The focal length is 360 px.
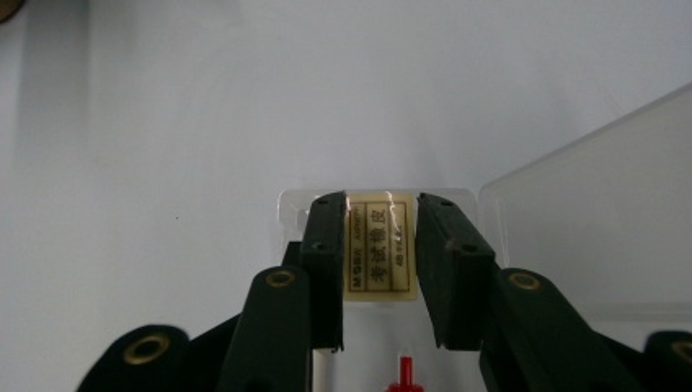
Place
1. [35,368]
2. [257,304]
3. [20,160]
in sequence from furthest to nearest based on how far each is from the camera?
[20,160] → [35,368] → [257,304]

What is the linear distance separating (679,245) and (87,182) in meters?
0.254

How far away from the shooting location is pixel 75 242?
16.1 centimetres

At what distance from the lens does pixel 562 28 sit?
170 millimetres

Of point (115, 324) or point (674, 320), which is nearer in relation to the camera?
point (674, 320)

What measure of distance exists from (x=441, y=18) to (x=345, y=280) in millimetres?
151

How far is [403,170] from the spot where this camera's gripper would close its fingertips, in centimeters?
4.8

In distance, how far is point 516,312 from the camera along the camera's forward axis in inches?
2.33

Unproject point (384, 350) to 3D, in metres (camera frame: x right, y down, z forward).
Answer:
(0.014, 0.057, 0.131)

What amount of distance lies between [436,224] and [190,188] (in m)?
0.124

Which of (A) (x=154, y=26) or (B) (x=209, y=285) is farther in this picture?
(A) (x=154, y=26)

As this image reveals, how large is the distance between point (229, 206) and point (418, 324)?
0.307 feet

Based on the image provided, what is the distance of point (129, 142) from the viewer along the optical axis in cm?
17.6

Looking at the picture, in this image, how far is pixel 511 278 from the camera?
0.225 ft

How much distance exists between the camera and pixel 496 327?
2.65 inches

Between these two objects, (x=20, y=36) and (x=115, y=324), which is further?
(x=20, y=36)

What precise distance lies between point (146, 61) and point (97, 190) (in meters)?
0.076

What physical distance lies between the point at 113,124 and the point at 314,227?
0.156 meters

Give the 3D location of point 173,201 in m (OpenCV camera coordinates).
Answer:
(-0.079, 0.003, 0.162)

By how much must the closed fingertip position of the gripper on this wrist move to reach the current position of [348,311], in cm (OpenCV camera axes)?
(-0.8, 3.7, 2.2)

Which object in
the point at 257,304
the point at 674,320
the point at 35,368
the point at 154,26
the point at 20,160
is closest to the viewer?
the point at 257,304

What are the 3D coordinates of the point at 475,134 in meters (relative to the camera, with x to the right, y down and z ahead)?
(0.057, -0.027, 0.156)

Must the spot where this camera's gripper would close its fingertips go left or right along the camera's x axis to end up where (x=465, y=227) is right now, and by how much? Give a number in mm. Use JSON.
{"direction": "right", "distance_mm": 18}

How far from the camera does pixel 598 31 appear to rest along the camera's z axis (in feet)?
0.547

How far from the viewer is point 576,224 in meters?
0.138

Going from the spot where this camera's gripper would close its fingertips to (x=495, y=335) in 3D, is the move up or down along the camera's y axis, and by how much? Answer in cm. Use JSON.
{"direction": "down", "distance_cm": 2.0}

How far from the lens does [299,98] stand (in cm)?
17.3
